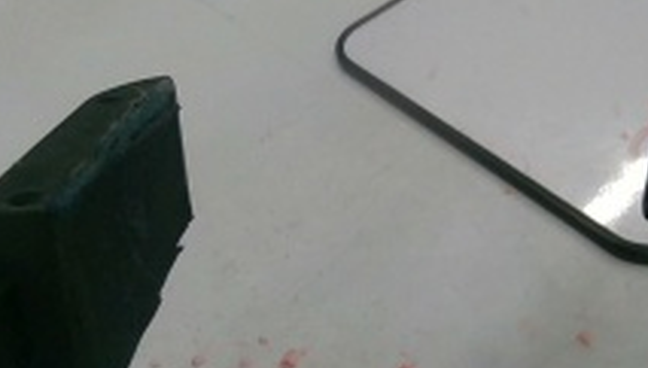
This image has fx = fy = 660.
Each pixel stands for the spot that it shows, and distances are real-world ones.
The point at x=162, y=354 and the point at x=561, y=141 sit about 0.135 m from each other.
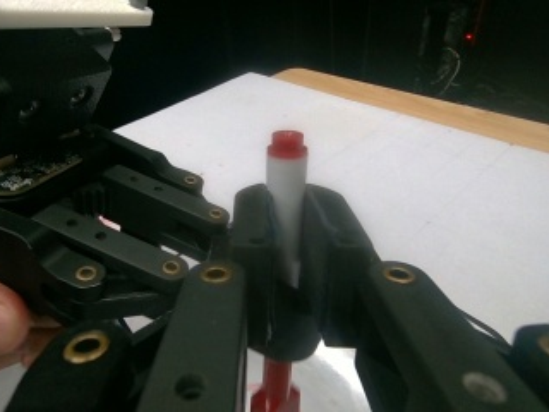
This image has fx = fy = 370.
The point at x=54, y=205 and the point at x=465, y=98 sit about 1.933 m from each other.
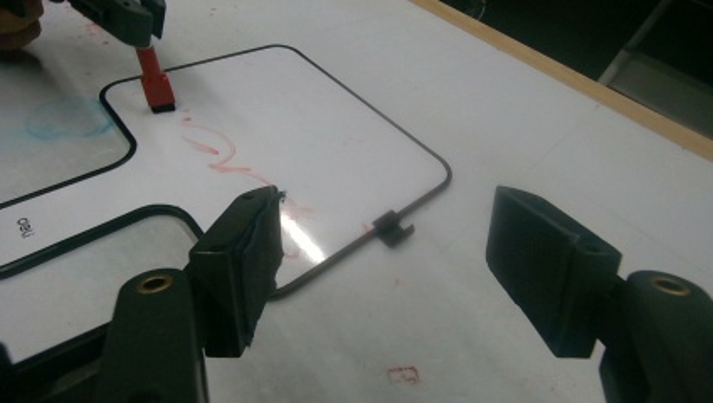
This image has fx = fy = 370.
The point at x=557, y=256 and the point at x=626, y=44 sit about 1.660 m from each other.
